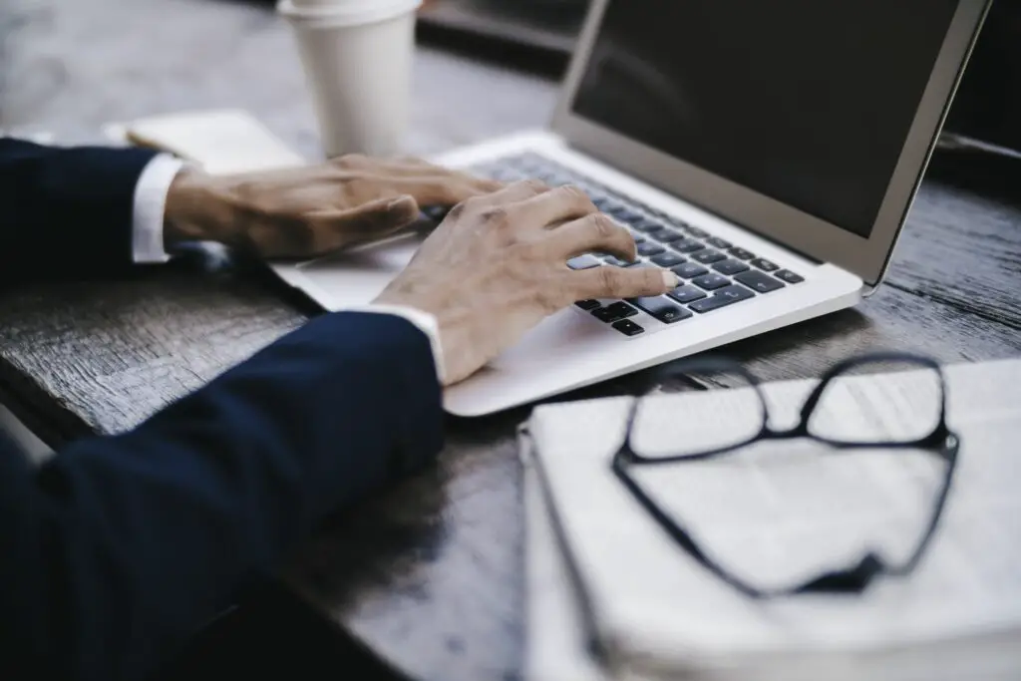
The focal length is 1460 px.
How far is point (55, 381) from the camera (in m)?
0.763
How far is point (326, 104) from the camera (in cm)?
97.5
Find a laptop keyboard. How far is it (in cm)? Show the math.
Pixel: (657, 248)
Endpoints: (480, 166), (768, 294)
Size in the image = sqrt((768 - 480)**2 + (294 - 166)**2) = 315 px
True size ~ 17.5 cm
Distance from the camera = focal length * true size / size in the image = 1460 * 17.5 / 315 = 81.1 cm
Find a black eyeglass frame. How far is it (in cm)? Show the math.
Pixel: (802, 429)
Endpoints: (614, 472), (951, 472)
Size in the image = 951 - 614 = 337 px
True size ~ 14.1 cm
Distance from the camera = focal length * true size / size in the image = 1460 * 14.1 / 337 = 61.1 cm
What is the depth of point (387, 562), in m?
0.633
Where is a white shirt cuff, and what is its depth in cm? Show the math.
Pixel: (153, 208)
Endpoints: (143, 263), (162, 155)
Size in the image = sqrt((162 - 143)**2 + (263 - 155)**2) = 110 px
True size ~ 6.6 cm
Distance from the camera = focal length * true size / size in the image = 1460 * 6.6 / 110 = 87.6 cm
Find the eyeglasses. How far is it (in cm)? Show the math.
Pixel: (817, 423)
Endpoints: (618, 478), (948, 429)
Size in the image = sqrt((948 - 618)**2 + (478 - 429)**2) = 334 px
True size ~ 14.9 cm
Distance from the camera = focal length * true size / size in the image = 1460 * 14.9 / 334 = 65.1 cm
